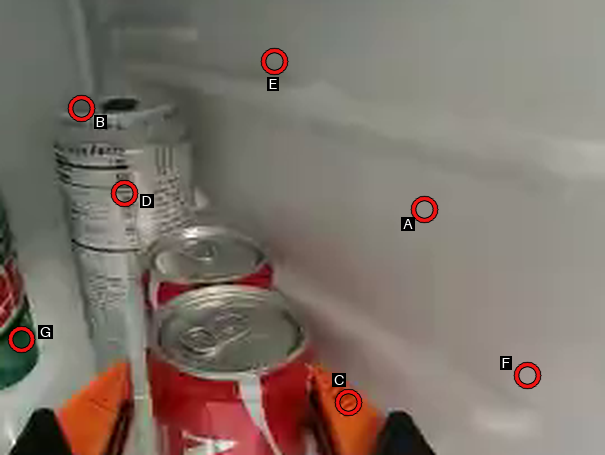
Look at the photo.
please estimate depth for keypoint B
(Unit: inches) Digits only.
9.5
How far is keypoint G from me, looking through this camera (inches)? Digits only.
11.0
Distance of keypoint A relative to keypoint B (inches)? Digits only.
6.3
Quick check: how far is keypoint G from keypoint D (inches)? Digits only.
4.8
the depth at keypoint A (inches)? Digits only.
7.3
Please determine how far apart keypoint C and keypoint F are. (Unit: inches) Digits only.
2.2
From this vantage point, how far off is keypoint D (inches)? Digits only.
9.2
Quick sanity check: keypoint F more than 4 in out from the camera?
Yes.
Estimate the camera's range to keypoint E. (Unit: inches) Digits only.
8.7
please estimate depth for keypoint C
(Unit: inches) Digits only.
6.5
